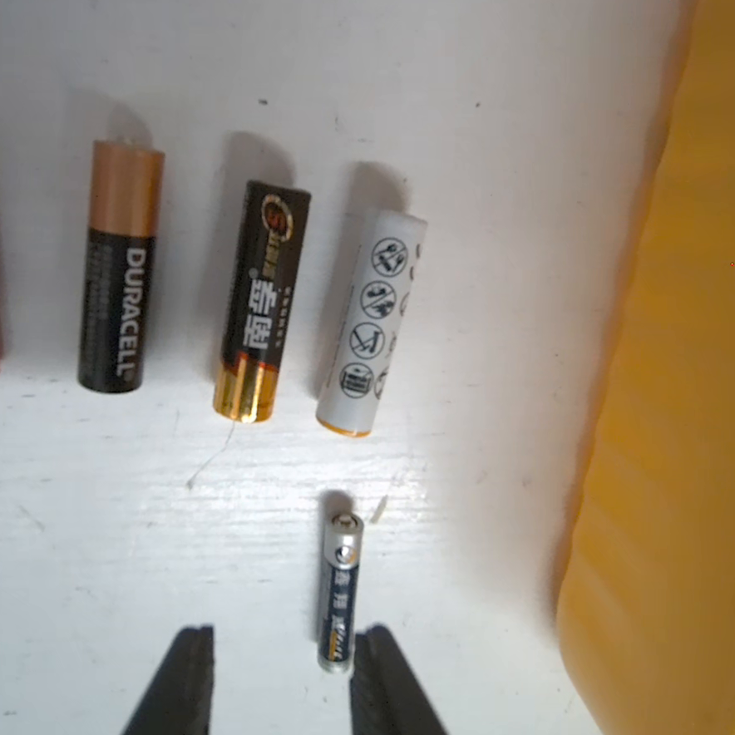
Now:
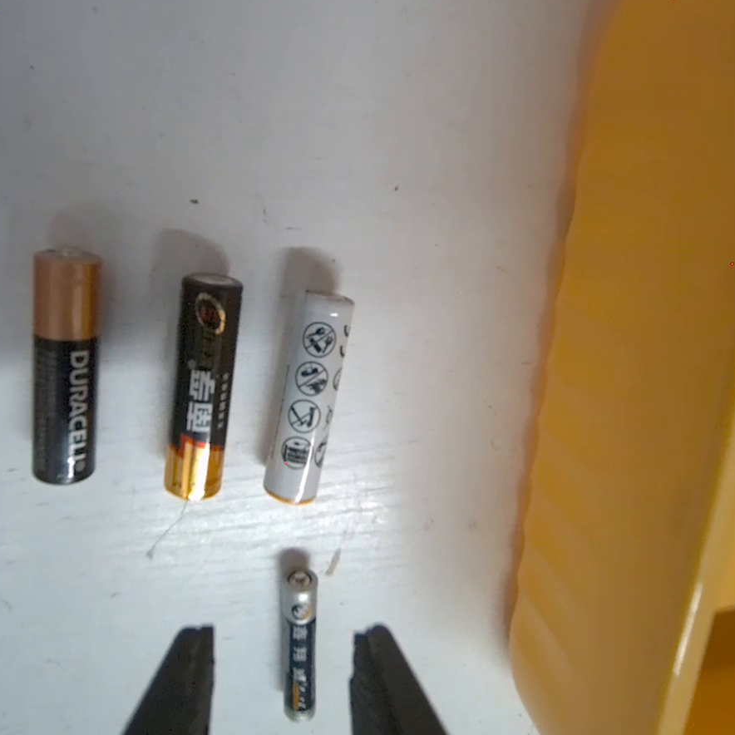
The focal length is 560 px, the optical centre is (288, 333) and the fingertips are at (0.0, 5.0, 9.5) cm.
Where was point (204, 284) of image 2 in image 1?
[273, 186]
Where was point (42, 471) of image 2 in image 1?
[88, 377]
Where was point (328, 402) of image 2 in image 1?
[393, 327]
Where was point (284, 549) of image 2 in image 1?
[329, 491]
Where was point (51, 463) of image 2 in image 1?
[99, 369]
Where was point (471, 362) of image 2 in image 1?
[541, 303]
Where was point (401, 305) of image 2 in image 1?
[472, 235]
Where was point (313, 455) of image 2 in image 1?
[374, 384]
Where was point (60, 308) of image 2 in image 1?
[119, 200]
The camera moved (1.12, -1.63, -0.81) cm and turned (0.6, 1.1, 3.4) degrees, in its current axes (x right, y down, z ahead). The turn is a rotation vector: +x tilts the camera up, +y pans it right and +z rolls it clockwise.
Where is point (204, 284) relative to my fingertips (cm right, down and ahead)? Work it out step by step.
Same point in image 1: (273, 186)
Lens distortion: small
With the camera's turn undone = (273, 186) rotated by (-0.6, -1.1, -3.4) degrees = (254, 194)
Shift in y = 194 − 284 = -90 px
Pixels from centre = 194 − 333 = -139 px
Depth = (focal length × move down − pixels from centre × move ahead) / shift = (560 × (-1.63) − (-139) × (-0.81)) / (-90) = (-912.8 − 112.59) / (-90) = -1025.39 / (-90) = 11.4 cm
Right of the camera = (x − centre x) × depth / focal length = (204 − 288) × 11.4 / 560 = -1.7 cm
Down from the camera = (y − centre y) × depth / focal length = (284 − 333) × 11.4 / 560 = -1.0 cm
Offset = (right, down, depth) − fingertips = (-1.7, -1.0, 11.4) − (0.0, 5.0, 9.5) = (-1.7, -6.0, 1.9) cm
If I closed now, would that point be between the fingertips? no
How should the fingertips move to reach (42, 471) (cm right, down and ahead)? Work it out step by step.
Same point in image 1: (88, 377)
Lens distortion: small
With the camera's turn undone = (88, 377) rotated by (-0.6, -1.1, -3.4) degrees = (79, 395)
Shift in y = 395 − 471 = -76 px
Pixels from centre = 395 − 333 = 62 px
Depth = (focal length × move down − pixels from centre × move ahead) / shift = (560 × (-1.63) − 62 × (-0.81)) / (-76) = (-912.8 − (-50.22)) / (-76) = -862.58 / (-76) = 11.3 cm
Right of the camera ≈ -5.0 cm
Down from the camera ≈ 2.6 cm
Offset = (right, down, depth) − fingertips = (-5.0, 2.6, 11.3) − (0.0, 5.0, 9.5) = (-5.0, -2.4, 1.8) cm
If I closed now, would that point be between the fingertips? no
